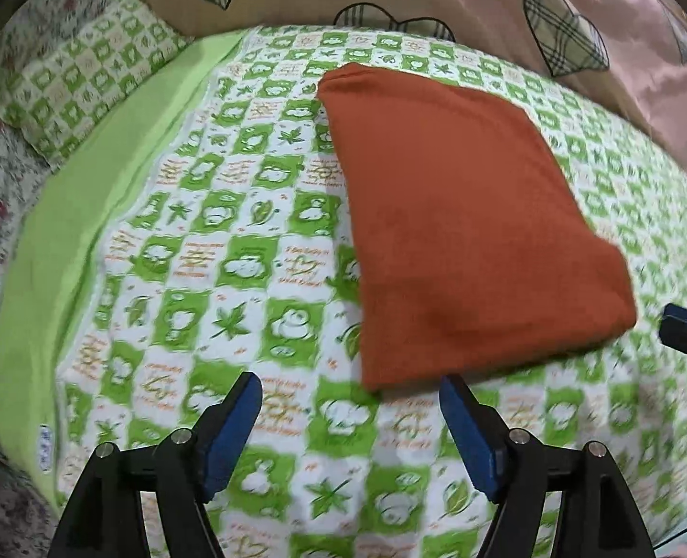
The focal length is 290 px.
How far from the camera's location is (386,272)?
0.532 ft

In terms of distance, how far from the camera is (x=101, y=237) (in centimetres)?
20.1

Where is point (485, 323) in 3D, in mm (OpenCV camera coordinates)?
(81, 25, 154)

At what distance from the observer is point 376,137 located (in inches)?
8.31

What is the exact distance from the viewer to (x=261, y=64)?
0.321 metres

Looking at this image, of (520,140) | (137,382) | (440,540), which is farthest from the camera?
(520,140)

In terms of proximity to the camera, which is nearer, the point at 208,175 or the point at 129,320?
the point at 129,320

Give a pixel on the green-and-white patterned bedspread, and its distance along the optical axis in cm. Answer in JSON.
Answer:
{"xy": [242, 274], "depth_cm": 19.9}

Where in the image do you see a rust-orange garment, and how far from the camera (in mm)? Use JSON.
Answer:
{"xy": [466, 226], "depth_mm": 177}

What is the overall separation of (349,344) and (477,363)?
0.255 feet

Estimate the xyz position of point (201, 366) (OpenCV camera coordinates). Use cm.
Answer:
(-9.1, 5.4, 16.7)

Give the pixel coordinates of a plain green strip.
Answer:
(70, 246)

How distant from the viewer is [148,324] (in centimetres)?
17.7

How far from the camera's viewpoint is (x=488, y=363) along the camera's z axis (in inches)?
5.92

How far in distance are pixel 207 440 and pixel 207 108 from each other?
363 mm

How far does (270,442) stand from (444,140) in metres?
0.257

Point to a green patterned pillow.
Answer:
(84, 88)

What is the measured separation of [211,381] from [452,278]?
0.521 ft

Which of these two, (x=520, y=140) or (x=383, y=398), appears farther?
(x=520, y=140)

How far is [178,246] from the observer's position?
20.9 centimetres

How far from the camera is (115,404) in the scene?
147 mm
